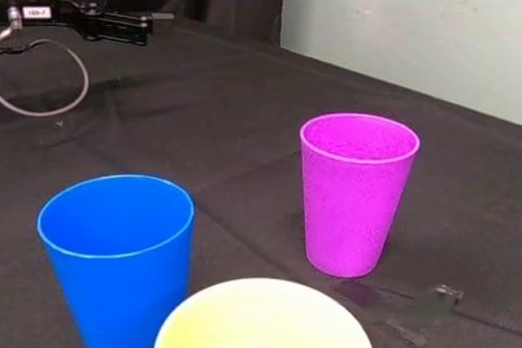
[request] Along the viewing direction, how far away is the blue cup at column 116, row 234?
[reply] 25.0 cm.
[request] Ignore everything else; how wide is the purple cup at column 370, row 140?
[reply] 5.2 cm.
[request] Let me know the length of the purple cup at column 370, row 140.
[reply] 9.5 cm.
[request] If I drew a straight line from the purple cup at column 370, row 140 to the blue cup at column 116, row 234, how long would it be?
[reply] 15.9 cm.
